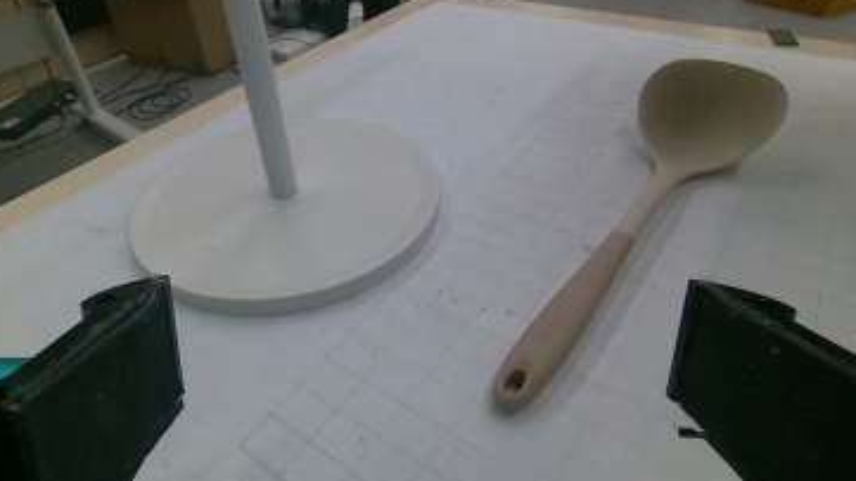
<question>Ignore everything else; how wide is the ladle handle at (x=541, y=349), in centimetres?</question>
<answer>About 2.0 cm</answer>
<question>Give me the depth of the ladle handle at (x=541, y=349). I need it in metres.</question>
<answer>About 0.239 m</answer>
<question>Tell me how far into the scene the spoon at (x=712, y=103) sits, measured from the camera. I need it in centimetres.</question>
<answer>About 35.9 cm</answer>
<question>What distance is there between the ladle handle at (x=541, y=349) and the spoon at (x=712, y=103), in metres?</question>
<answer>About 0.252 m</answer>
